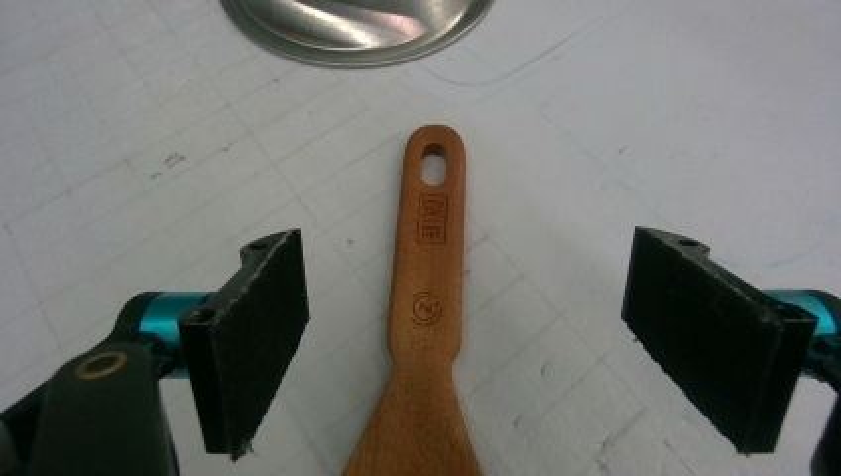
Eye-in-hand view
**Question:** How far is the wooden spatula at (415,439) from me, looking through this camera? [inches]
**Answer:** Depth: 5.1 in.

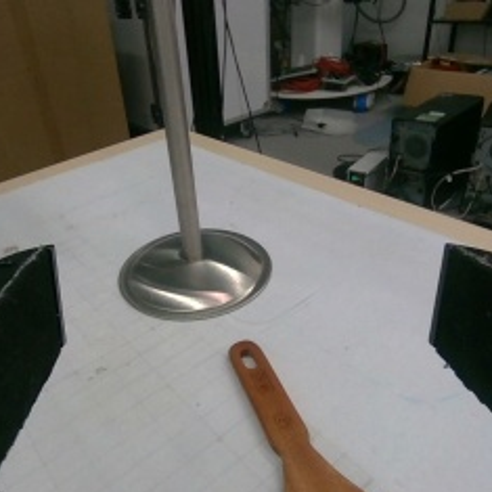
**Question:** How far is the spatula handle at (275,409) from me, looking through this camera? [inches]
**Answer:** Depth: 11.4 in.

